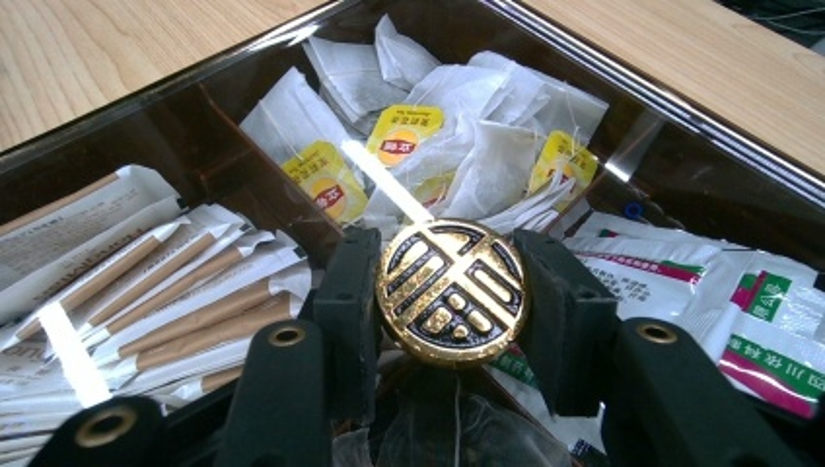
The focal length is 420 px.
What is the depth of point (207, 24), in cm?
25.9
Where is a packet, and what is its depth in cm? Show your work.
Position in the image: (407, 63)
Edges: (376, 39), (421, 79)
Size in pixels = sqrt((421 - 376)**2 + (79 - 39)**2) = 60 px
Actual size ~ 2.8 cm
Distance from the camera = focal length * actual size / size in pixels = 420 * 2.8 / 60 = 19.6 cm
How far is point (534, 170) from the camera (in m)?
0.165
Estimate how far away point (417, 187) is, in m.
0.140
